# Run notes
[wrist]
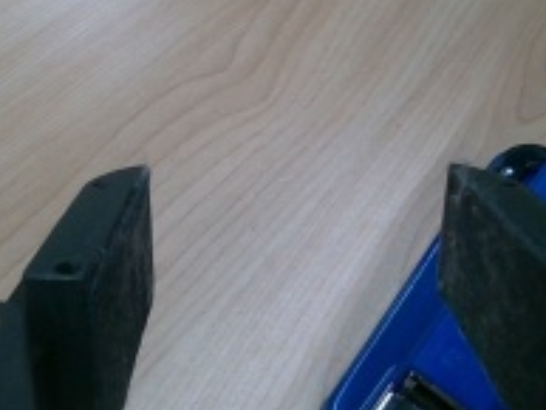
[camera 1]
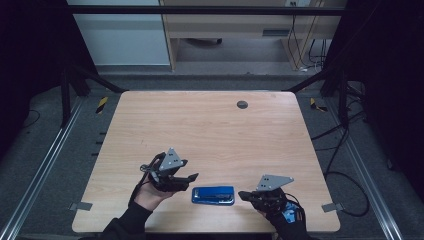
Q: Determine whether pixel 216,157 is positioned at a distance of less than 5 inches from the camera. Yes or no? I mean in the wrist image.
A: No
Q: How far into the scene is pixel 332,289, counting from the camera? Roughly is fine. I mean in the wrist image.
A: 9 inches
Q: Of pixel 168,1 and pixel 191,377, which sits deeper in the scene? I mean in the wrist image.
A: Pixel 168,1
